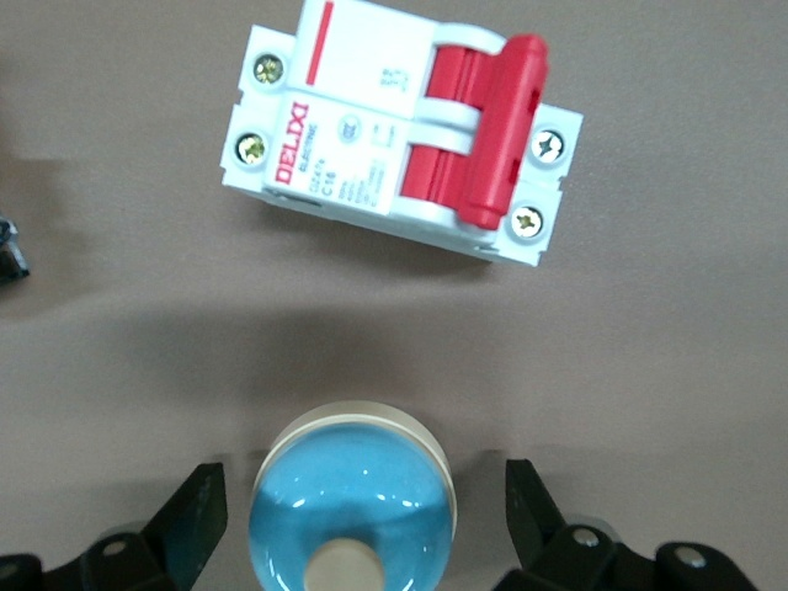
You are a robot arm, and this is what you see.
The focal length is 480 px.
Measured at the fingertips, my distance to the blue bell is 4.1 centimeters.
